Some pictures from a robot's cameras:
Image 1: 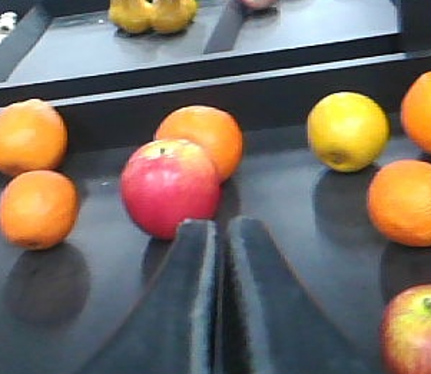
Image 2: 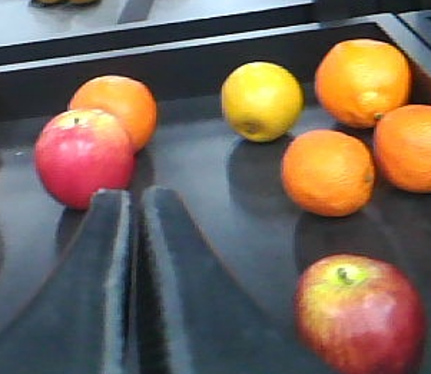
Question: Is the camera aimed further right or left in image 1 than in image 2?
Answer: left

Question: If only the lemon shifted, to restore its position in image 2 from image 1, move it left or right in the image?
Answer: left

